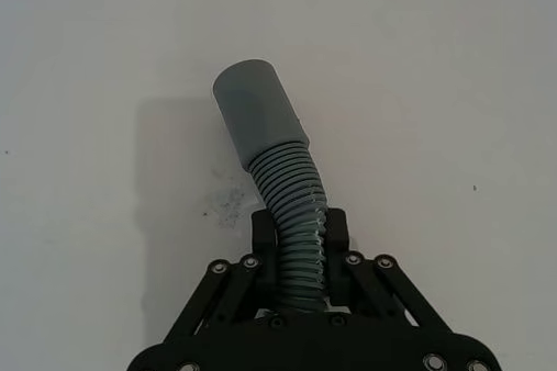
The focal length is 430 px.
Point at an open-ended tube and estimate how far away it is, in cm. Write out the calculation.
Pixel: (259, 107)
Opposite edges: (260, 192), (319, 174)
Size in the image = √((319 − 260)² + (192 − 174)²) = 62 px
True size ≈ 2.4 cm
Distance from the camera = focal length × true size / size in the image = 430 × 2.4 / 62 = 16.6 cm
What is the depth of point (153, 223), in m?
0.174
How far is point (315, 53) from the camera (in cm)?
20.5
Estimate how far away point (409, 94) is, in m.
0.203
